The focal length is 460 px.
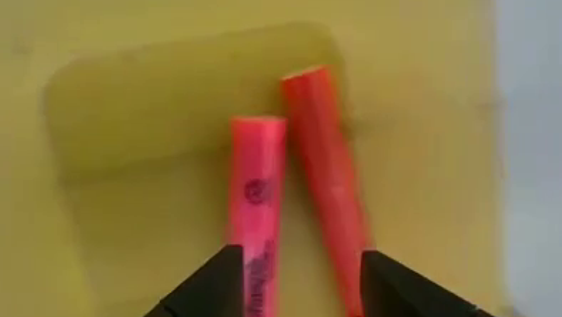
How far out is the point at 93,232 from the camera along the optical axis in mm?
158

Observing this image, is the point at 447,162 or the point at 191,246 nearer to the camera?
the point at 191,246

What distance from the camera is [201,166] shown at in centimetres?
16.5

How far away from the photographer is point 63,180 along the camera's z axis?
0.154 m

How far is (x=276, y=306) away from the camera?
178 mm

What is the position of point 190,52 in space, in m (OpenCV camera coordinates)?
(-0.031, -0.036, 0.159)

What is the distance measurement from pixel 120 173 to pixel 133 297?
4.6 centimetres

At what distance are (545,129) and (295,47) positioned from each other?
114 mm

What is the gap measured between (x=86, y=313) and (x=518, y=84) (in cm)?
19.0

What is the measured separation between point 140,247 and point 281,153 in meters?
0.061

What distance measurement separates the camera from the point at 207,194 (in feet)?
0.546

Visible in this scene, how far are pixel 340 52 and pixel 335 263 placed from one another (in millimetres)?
79

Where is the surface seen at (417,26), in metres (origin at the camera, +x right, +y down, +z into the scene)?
(0.051, -0.049, 0.179)

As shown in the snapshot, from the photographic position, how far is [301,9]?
0.548 ft

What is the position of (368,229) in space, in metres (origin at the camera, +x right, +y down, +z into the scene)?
(0.035, 0.028, 0.184)

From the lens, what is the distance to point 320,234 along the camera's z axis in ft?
0.589

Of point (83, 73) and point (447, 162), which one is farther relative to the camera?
point (447, 162)

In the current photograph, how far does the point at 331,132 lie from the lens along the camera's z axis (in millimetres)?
164

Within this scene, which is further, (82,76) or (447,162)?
(447,162)

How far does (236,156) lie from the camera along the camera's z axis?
15.2 cm

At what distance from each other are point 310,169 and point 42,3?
0.338 ft
